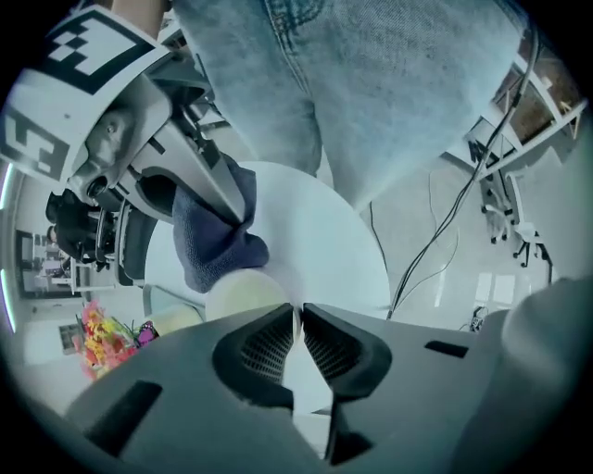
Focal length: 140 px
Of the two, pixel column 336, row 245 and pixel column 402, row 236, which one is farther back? Pixel column 402, row 236
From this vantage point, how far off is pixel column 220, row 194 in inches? 3.4 inches
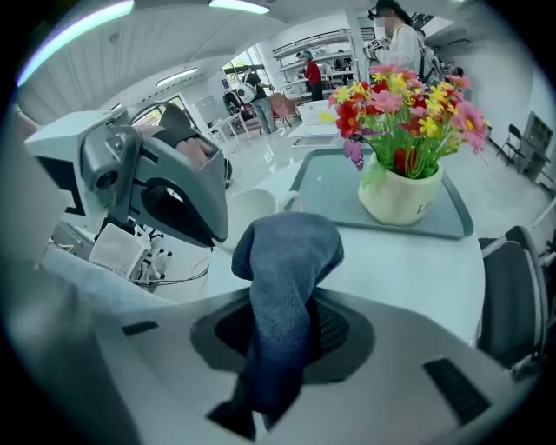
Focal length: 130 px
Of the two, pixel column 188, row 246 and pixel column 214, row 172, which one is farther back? Pixel column 188, row 246
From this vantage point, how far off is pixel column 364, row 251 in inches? 6.1 inches
